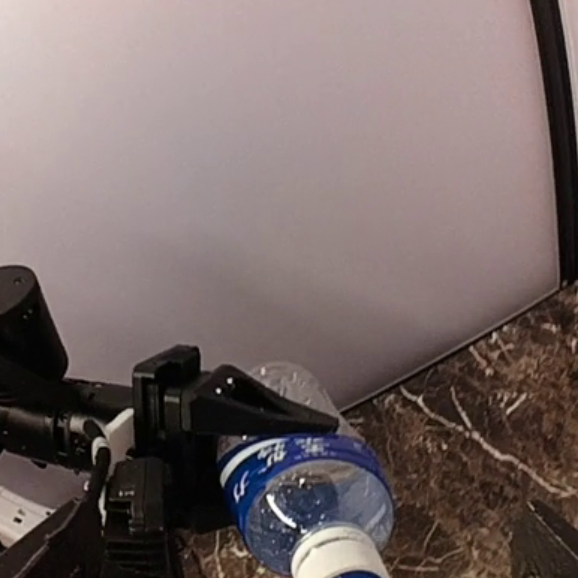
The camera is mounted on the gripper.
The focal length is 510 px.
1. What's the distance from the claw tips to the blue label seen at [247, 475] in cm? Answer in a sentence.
The separation between the fingertips and the blue label seen at [247, 475] measures 11.6 cm.
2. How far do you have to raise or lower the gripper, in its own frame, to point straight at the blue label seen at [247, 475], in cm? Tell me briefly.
The gripper should go 7.6 cm down.
